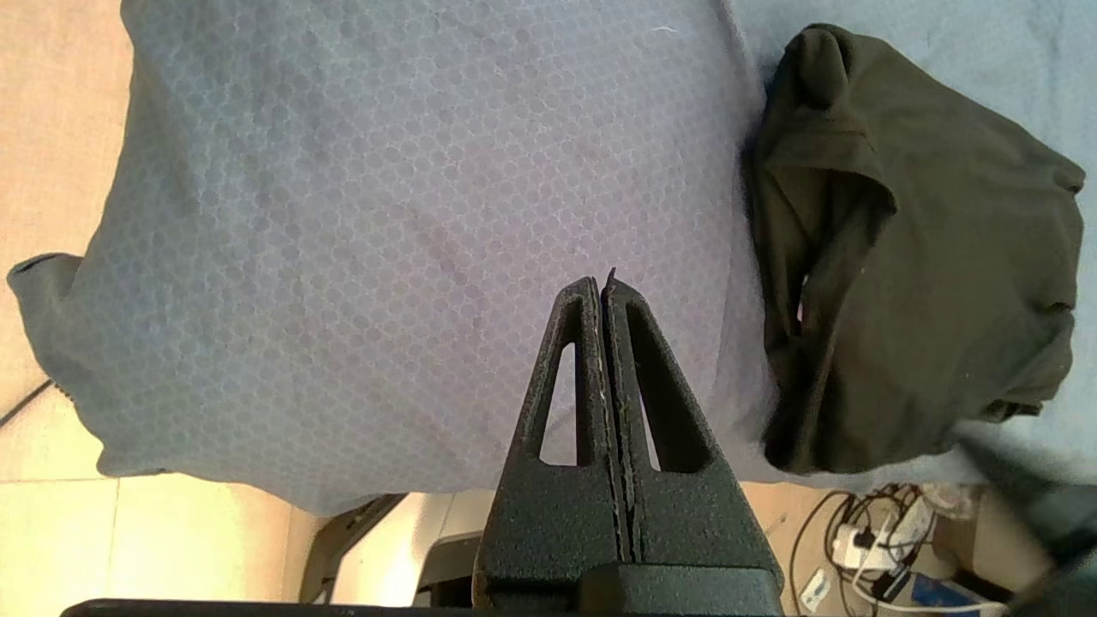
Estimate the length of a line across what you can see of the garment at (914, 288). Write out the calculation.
True span ≈ 24.9 cm
Opposite edges: (914, 63), (914, 458)
Span in the image = 458 − 63 = 395 px
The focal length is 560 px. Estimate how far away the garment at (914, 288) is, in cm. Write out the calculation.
Depth = focal length × true span ÷ span in the image = 560 × 24.9 ÷ 395 = 35.3 cm
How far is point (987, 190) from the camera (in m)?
0.379
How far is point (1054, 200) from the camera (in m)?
0.401
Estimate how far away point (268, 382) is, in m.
0.239
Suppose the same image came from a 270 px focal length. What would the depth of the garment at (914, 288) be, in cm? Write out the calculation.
Depth = focal length × true span ÷ span in the image = 270 × 24.9 ÷ 395 = 17.0 cm
